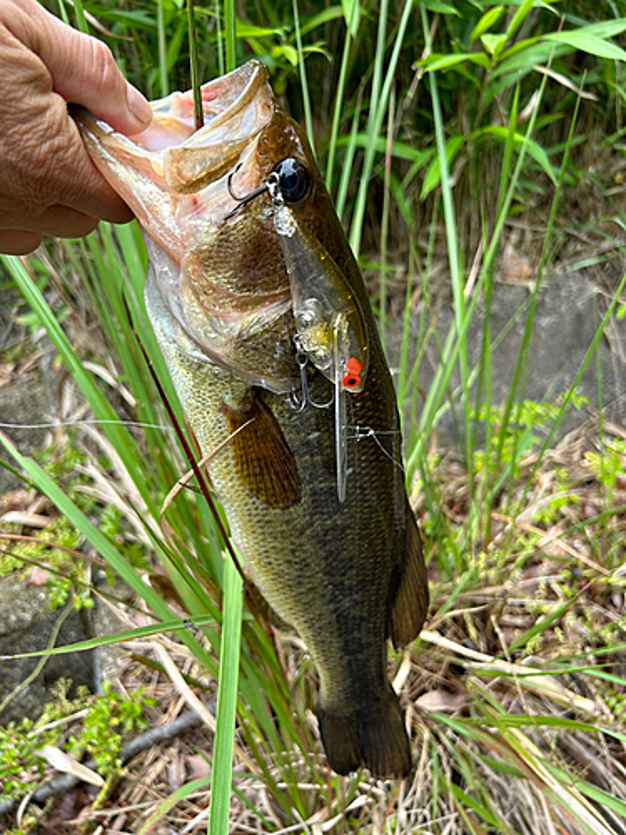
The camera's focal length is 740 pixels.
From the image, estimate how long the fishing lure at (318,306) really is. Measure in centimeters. Around 13.1 cm.
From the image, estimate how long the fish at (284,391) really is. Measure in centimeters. Around 29.2 cm.
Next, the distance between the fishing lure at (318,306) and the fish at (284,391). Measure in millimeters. Around 41 mm.
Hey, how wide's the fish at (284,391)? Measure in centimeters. Around 8.4 cm.
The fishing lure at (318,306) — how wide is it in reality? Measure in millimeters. Around 24 mm.
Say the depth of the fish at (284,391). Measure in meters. Around 0.305 m.
